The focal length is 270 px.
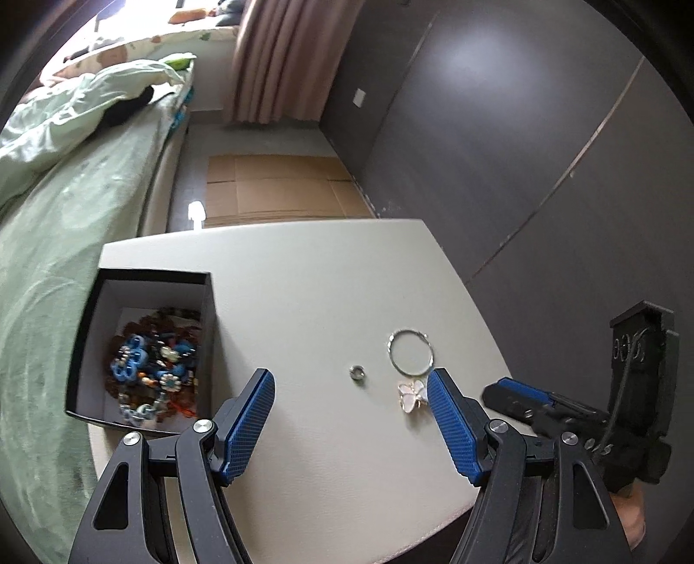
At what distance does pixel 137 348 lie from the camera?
0.141 m

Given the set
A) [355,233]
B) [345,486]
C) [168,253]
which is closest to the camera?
[345,486]

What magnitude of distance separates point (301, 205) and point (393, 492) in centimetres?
97.7

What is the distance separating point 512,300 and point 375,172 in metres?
0.748

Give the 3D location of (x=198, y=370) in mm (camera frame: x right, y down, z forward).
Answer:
(-86, 39, 132)

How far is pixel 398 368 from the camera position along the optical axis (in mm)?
241

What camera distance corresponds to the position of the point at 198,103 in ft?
3.324

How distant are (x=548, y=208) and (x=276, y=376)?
2.035ft

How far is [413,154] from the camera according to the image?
0.800 meters

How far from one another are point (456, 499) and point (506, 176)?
0.668 meters

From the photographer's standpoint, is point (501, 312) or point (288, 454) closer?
point (288, 454)

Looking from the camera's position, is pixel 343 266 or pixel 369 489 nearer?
pixel 369 489

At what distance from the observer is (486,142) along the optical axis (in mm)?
544

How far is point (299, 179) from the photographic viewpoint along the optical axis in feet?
3.476

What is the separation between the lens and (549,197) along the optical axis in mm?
439

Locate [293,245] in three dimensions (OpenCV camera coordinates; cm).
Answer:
(-5.9, -6.0, 27.9)

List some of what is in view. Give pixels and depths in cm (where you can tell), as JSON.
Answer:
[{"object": "black open box", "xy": [91, 321]}, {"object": "white table", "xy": [304, 282], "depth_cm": 25.9}, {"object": "silver bangle", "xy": [411, 352]}, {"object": "white butterfly clip", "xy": [411, 395], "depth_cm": 22.7}, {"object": "small ring", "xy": [357, 372]}, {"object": "dark wall", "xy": [521, 152], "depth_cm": 46.6}]

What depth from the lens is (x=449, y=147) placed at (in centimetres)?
66.1
